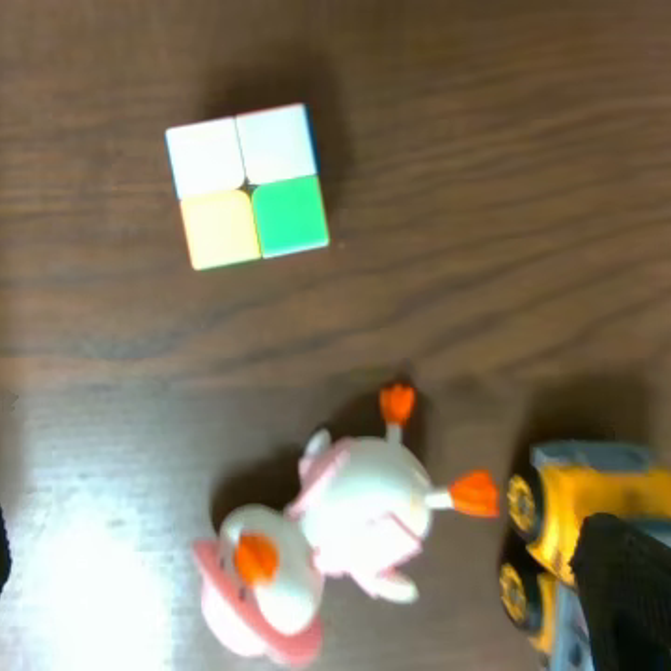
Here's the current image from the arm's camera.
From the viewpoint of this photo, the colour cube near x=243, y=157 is 21.2 cm away.
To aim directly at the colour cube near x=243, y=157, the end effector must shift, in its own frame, up.
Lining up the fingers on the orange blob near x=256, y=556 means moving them 1.2 cm to the left and 10.4 cm down.
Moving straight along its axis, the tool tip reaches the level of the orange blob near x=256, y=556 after 10.4 cm.
